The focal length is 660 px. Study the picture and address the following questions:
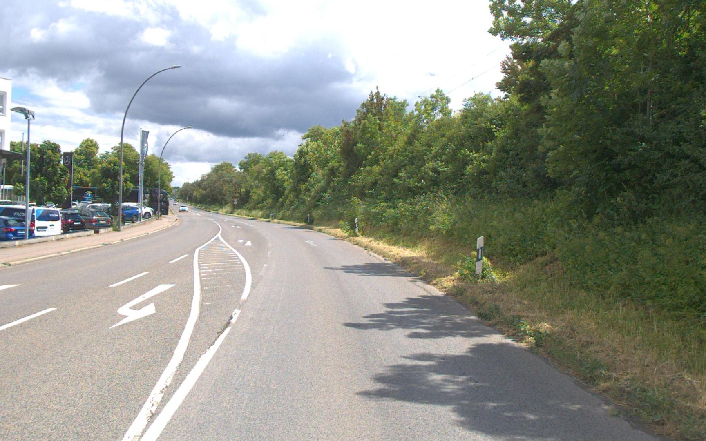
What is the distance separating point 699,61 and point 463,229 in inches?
399

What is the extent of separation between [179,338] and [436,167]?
2158 centimetres

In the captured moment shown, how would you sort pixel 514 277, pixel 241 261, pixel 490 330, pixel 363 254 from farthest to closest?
pixel 363 254, pixel 241 261, pixel 514 277, pixel 490 330

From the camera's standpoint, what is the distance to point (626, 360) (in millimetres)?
6393

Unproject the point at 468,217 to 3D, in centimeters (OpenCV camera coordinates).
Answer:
(347, -8, 1998)

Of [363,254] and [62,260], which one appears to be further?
[363,254]

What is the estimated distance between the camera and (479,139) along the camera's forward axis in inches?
986

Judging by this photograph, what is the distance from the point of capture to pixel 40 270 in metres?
16.8

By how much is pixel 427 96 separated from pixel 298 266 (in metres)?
23.5

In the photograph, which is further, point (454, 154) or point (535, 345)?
point (454, 154)

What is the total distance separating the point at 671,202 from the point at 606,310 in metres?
2.64

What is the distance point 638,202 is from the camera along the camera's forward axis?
1058 centimetres

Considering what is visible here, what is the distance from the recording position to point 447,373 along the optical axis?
6.33 metres

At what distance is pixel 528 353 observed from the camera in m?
7.45

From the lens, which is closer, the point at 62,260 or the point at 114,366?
the point at 114,366

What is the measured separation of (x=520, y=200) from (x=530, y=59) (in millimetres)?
3705

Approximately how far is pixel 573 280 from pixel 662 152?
2.45m

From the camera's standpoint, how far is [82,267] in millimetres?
17460

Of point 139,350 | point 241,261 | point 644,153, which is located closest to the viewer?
point 139,350

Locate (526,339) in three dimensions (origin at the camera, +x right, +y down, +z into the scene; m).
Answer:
(2.14, 1.40, 8.20)

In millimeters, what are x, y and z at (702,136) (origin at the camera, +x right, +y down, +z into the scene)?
(4841, -1113, 9193)

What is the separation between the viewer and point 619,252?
10.1 m

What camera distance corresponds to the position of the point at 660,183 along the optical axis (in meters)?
10.3
